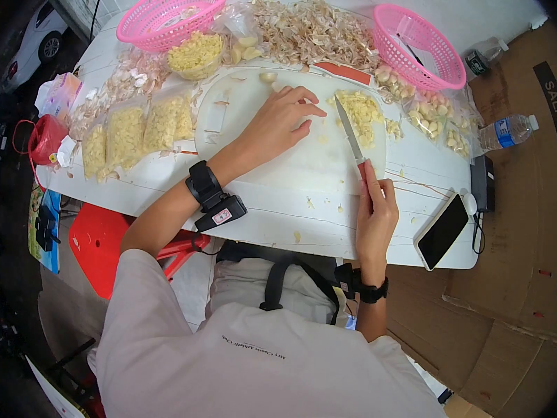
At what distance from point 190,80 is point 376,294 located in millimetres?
486

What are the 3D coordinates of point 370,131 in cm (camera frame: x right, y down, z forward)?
(15.3, -13.0, 31.6)

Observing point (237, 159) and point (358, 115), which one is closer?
point (237, 159)

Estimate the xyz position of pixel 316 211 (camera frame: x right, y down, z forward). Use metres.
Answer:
(0.057, 0.003, 0.320)

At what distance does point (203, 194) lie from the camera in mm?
251

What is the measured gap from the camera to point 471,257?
13.66 inches

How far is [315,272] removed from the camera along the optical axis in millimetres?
446

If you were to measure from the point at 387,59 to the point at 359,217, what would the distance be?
0.335m

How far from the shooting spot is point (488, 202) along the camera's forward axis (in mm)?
300

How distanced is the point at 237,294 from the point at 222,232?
0.149 m

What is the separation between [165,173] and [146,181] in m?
0.041

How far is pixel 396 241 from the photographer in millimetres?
330

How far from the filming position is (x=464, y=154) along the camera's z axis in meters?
0.337

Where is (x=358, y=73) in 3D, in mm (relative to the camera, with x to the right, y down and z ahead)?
(149, -256, 323)

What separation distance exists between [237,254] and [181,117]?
287mm

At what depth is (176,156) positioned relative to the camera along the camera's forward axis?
1.014 feet

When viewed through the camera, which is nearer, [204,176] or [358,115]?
[204,176]

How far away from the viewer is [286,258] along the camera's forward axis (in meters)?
0.458

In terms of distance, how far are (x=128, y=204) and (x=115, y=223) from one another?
0.983 feet

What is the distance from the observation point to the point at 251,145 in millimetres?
256
